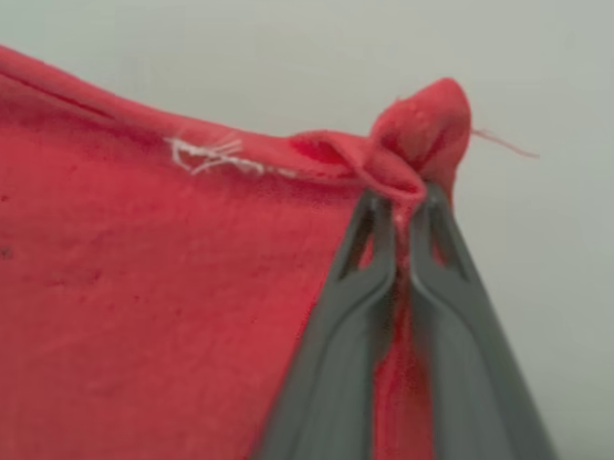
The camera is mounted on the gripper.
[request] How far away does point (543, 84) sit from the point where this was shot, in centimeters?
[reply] 40.3cm
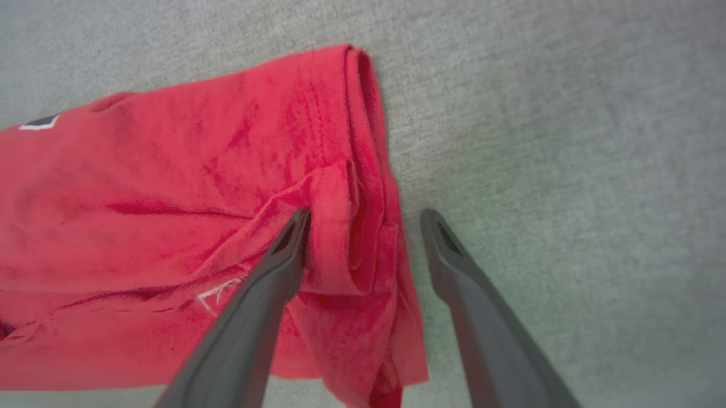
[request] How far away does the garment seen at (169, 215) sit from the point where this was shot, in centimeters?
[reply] 11.0cm
